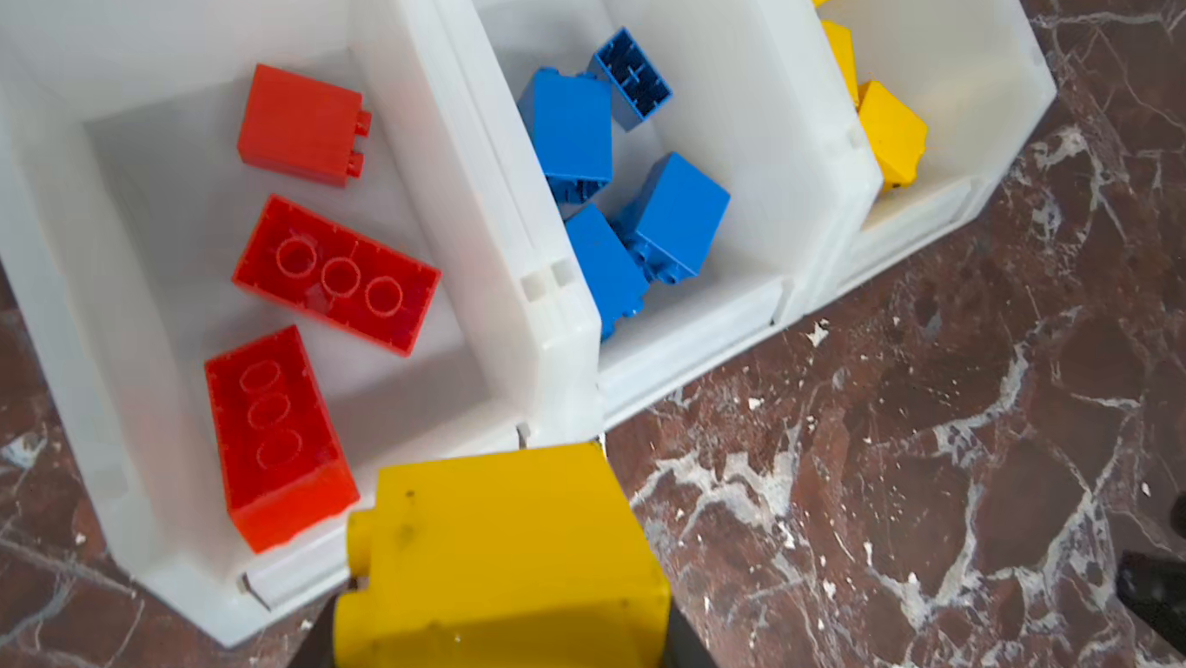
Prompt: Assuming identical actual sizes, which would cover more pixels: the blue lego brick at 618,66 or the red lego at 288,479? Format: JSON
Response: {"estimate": "the red lego"}

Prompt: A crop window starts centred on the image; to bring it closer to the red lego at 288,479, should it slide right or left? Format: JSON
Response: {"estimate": "left"}

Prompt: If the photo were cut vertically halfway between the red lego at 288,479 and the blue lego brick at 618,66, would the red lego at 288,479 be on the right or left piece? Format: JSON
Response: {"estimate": "left"}

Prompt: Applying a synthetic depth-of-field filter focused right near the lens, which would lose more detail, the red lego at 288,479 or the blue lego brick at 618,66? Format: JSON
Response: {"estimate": "the blue lego brick"}

